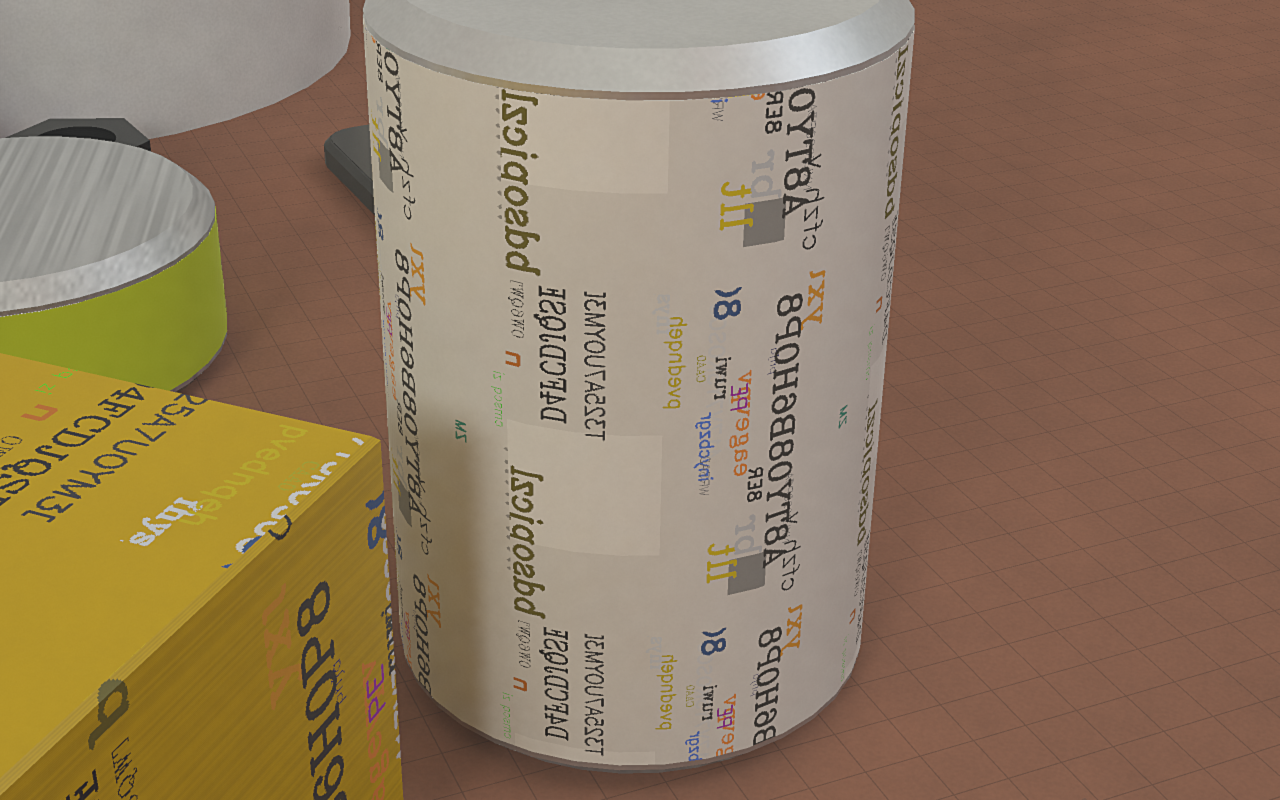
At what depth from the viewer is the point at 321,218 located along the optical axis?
448mm

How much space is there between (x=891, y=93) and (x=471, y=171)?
0.180ft

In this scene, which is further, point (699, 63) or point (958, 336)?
point (958, 336)

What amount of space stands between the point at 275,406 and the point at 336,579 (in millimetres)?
160

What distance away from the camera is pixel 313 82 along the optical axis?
0.536m

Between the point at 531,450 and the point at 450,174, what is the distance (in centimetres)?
3.8

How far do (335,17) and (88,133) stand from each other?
114 mm

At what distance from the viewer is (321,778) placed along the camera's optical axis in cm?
21.6

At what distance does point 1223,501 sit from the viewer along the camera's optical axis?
0.337 meters

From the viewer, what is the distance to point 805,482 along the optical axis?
24.8cm

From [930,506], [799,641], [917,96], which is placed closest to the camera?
[799,641]

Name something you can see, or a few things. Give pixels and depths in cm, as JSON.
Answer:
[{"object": "can", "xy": [634, 358], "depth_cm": 23.0}]

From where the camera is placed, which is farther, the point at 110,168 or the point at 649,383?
the point at 110,168

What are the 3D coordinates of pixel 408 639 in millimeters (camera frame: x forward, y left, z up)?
(279, 36, -37)

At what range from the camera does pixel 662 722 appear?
0.258 meters

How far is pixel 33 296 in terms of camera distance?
0.332m

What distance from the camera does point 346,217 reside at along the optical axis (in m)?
0.448

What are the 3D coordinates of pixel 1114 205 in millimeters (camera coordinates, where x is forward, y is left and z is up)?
(462, -121, 49)
